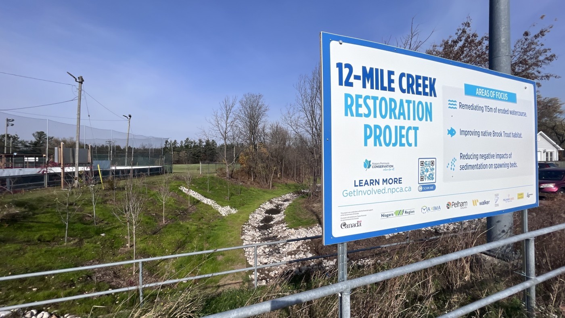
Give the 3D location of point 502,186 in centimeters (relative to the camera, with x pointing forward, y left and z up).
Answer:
(293, -244, -31)

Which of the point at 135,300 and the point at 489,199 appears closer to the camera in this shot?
the point at 489,199

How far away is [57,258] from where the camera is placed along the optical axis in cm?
813

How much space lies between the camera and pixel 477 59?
11.5m

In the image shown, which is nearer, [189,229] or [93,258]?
[93,258]

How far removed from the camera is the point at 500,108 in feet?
9.67

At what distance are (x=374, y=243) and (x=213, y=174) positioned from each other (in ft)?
74.2

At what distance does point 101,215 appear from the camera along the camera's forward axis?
38.7 ft

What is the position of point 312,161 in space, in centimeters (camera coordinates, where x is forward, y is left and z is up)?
(2184, -248, -18)

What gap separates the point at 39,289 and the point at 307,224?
32.6 ft

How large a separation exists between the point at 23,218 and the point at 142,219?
407cm

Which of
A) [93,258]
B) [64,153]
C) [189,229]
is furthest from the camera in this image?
[64,153]

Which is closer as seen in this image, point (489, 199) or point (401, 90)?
point (401, 90)

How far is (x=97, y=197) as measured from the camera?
12398mm

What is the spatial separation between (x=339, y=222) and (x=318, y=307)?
46.6 inches

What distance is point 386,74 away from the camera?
7.04 ft

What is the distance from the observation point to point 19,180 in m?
13.5

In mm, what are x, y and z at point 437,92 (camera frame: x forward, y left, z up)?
(2449, -1429, 613)

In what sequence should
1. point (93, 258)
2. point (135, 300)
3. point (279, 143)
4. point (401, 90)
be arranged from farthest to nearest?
point (279, 143) → point (93, 258) → point (135, 300) → point (401, 90)

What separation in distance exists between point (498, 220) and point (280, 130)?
36.1 meters

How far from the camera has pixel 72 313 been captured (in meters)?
5.79

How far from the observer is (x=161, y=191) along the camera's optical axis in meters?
15.0

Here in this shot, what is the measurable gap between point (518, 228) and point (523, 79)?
2815mm
